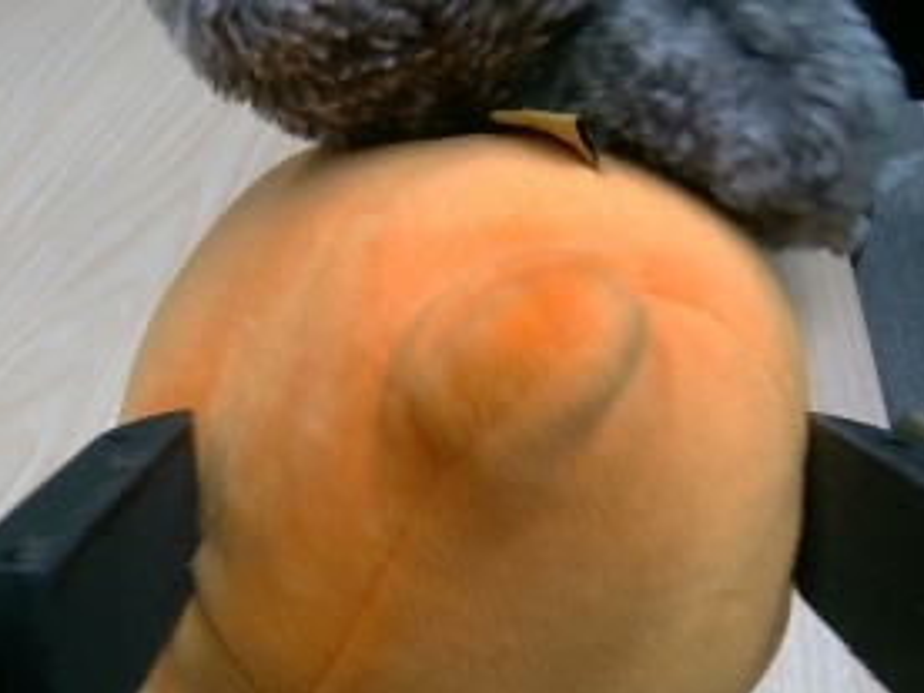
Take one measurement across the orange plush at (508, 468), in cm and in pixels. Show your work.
True size ≈ 7.2 cm
Opposite edges: (199, 468), (801, 468)
Size in pixels = 801 - 199 = 602 px
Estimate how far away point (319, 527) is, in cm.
7.8
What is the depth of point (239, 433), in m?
0.09
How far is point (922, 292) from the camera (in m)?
1.12
